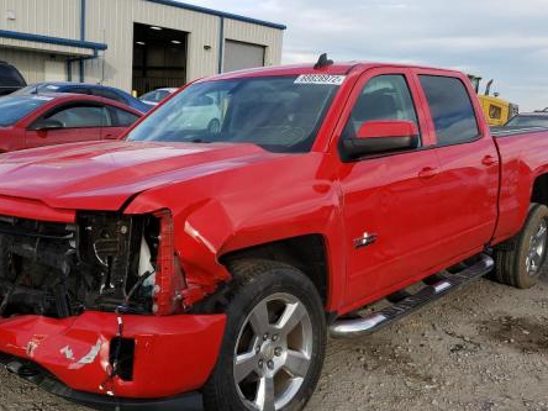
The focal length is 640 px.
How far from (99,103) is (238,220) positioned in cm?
625

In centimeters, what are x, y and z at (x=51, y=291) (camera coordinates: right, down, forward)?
(-97, 38, 272)

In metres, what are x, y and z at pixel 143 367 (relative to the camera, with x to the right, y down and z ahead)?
(-0.51, 0.63, 2.43)

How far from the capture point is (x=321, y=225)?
315cm

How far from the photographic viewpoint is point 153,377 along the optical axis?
2454 millimetres

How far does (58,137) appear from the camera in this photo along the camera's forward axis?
7797 millimetres

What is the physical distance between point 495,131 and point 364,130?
2786mm

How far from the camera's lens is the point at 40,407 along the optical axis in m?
3.17

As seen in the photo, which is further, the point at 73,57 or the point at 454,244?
the point at 73,57

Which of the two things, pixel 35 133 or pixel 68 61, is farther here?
pixel 68 61

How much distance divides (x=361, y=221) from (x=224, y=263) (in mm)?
917

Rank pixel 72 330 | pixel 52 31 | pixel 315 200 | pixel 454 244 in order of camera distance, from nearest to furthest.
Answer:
pixel 72 330
pixel 315 200
pixel 454 244
pixel 52 31

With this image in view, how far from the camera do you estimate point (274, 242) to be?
3124 mm

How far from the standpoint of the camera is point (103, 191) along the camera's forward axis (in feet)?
8.38

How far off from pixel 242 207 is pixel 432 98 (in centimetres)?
225

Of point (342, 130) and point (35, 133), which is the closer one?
point (342, 130)

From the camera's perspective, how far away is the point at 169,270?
2.52 metres

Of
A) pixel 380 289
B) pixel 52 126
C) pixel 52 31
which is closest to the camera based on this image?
pixel 380 289

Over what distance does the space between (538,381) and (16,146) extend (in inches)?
232

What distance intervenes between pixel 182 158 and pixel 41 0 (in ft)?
79.8

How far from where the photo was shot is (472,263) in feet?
18.1

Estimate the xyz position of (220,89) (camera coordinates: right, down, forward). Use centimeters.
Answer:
(-36, -77, 426)

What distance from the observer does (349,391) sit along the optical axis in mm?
3606
